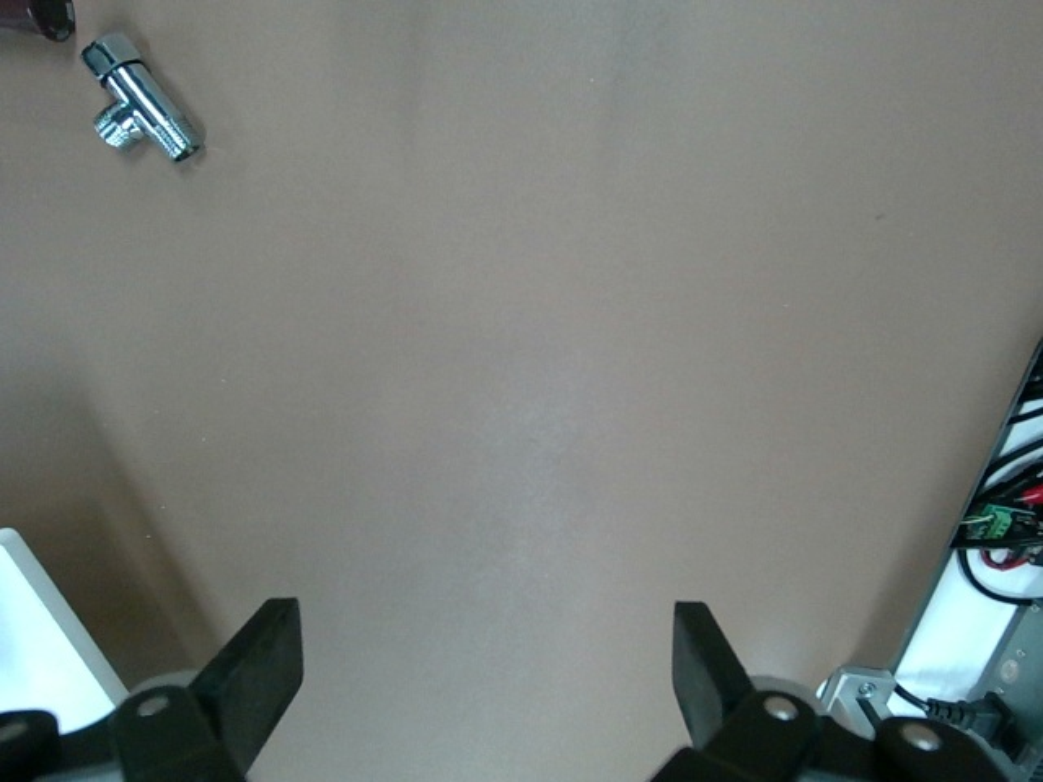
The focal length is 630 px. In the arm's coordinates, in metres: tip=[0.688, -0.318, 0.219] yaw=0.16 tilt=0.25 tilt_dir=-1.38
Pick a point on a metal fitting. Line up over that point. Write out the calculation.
Metal fitting: at (142, 113)
Going straight down, the gripper lands at: (505, 380)
Offset right in the image ≈ -0.175 m
Offset up in the image ≈ 0.147 m
Image right, in the arm's axes = (cos(yaw), sin(yaw)) = (cos(0.16), sin(0.16)) = (0.987, 0.159)
Image up, in the arm's axes = (-sin(yaw), cos(yaw)) = (-0.159, 0.987)
Move = offset right × image right + offset up × image up = -0.175 × (0.987, 0.159) + 0.147 × (-0.159, 0.987) = (-0.196, 0.117) m
Goal = tip + move = (0.688, -0.318) + (-0.196, 0.117) = (0.492, -0.201) m
Distance to move = √((-0.196)² + 0.117²) = 0.228 m
Lined up before the move (within 0.02 m)? 0.228 ≥ 0.02, so no
